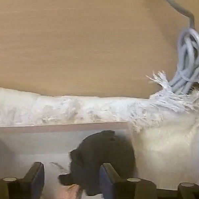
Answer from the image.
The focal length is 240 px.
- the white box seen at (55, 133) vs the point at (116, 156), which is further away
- the white box seen at (55, 133)
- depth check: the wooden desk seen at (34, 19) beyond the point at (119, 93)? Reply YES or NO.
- NO
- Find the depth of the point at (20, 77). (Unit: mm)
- The camera is 360 mm from the point at (20, 77).
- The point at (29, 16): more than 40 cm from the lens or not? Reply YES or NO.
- NO
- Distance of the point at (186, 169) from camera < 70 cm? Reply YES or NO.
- YES
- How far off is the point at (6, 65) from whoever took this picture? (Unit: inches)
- Depth: 13.6 in.
